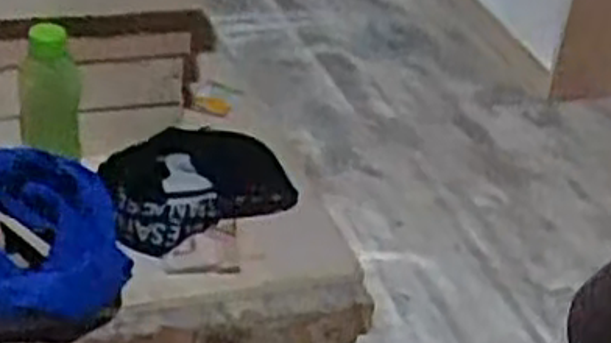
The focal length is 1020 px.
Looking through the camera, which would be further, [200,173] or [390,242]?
[390,242]

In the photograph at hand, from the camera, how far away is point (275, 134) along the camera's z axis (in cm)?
251.6

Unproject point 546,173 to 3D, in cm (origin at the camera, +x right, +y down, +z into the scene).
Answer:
(56.0, 0.5, 241.1)

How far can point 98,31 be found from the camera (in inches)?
45.08

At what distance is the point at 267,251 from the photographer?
113.3 centimetres

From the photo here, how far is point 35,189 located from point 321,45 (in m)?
1.91

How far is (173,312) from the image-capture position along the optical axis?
1066 millimetres

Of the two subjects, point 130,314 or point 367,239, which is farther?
point 367,239

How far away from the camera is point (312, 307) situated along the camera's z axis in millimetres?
1089

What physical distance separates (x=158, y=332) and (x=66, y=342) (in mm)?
93

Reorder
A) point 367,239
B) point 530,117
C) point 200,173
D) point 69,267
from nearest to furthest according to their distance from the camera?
point 69,267, point 200,173, point 367,239, point 530,117

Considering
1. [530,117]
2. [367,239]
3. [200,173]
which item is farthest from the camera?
[530,117]

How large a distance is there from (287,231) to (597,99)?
1896 millimetres

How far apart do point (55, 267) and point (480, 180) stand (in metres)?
1.52

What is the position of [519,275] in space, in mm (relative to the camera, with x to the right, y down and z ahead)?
(450, 218, 2180)

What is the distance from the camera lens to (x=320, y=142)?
258.1 centimetres

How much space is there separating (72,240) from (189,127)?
11.90 inches

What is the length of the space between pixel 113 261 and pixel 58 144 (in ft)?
0.80

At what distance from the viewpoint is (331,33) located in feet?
9.69

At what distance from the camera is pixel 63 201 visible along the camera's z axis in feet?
3.48

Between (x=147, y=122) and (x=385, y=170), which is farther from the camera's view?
(x=385, y=170)

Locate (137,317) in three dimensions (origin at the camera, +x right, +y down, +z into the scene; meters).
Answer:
(-0.174, 0.151, 1.054)

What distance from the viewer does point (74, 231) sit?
1.06m
